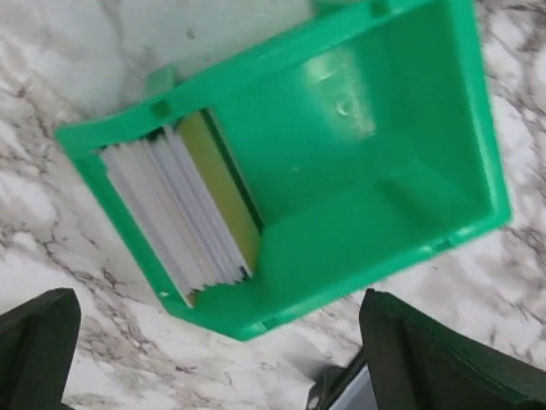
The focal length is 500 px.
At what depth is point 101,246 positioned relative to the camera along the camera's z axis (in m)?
0.291

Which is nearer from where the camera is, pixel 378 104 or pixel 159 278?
pixel 159 278

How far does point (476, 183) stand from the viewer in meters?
0.240

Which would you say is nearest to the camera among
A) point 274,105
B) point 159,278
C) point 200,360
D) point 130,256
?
point 159,278

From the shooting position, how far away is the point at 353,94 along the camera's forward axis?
282 millimetres

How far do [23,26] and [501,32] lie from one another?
0.249 meters

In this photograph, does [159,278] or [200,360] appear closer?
[159,278]

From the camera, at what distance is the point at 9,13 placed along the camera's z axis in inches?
9.26

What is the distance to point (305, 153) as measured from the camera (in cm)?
29.1

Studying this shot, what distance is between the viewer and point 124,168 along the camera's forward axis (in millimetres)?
221

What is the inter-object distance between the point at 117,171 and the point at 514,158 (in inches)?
9.44

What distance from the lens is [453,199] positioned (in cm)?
26.2

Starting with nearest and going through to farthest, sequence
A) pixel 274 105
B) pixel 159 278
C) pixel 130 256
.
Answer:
pixel 159 278, pixel 274 105, pixel 130 256

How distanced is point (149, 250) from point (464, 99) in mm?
158

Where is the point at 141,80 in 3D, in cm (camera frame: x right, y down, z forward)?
(-6.8, -6.4, 25.9)

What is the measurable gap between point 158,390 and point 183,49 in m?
0.229

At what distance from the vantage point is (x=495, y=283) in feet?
1.176

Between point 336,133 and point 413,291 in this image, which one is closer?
point 336,133

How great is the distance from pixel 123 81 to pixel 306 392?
253 mm

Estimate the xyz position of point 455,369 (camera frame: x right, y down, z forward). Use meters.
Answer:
(0.031, 0.028, 0.086)

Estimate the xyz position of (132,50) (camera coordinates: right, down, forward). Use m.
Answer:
(-0.071, -0.077, 0.253)

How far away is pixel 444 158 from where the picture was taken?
268 millimetres

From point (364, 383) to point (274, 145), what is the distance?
19.3 centimetres
